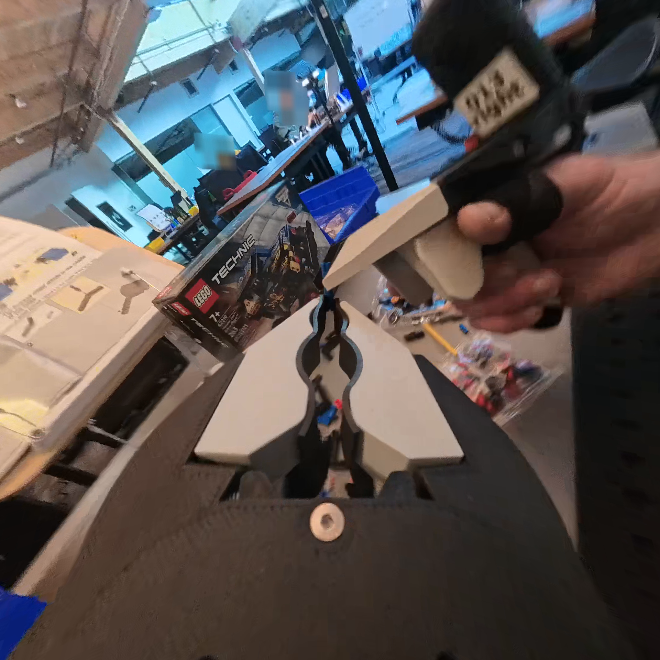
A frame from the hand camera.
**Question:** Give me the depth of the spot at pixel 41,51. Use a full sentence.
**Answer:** The depth of the spot at pixel 41,51 is 381.0 cm.

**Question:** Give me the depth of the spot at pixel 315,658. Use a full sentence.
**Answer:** The depth of the spot at pixel 315,658 is 3.6 cm.

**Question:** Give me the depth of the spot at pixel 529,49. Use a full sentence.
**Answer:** The depth of the spot at pixel 529,49 is 14.3 cm.

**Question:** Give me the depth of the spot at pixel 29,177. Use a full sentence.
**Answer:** The depth of the spot at pixel 29,177 is 497.0 cm.

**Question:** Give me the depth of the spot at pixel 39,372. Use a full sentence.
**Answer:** The depth of the spot at pixel 39,372 is 31.1 cm.

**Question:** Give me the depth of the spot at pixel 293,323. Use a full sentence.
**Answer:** The depth of the spot at pixel 293,323 is 11.1 cm.

